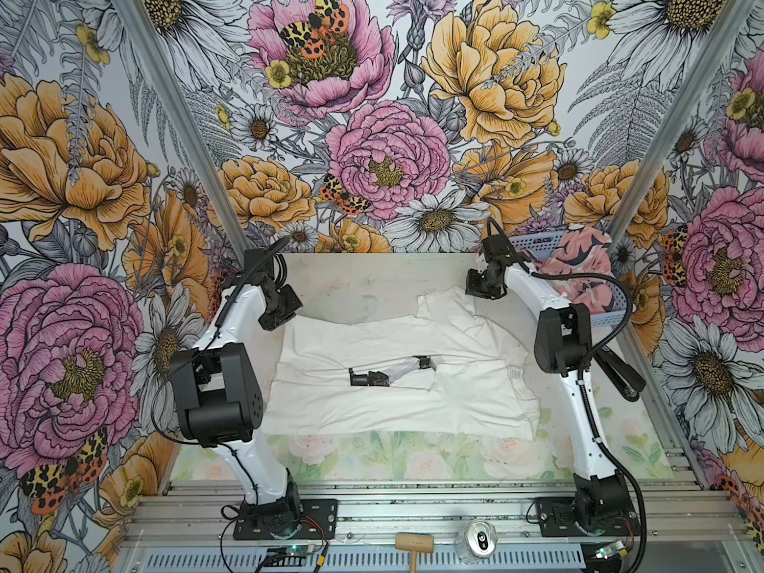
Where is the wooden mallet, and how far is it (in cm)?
(418, 539), 71.6 cm
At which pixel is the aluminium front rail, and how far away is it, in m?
(168, 517), 0.777 m
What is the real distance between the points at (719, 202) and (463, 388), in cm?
70.9
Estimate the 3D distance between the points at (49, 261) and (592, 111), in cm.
113.9
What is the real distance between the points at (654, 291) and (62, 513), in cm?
135.1
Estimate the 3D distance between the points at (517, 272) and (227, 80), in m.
0.80
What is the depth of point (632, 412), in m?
0.91
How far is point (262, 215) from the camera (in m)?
1.15
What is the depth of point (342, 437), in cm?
86.3
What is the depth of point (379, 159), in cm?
101.6
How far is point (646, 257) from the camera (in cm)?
106.0
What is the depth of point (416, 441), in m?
0.85
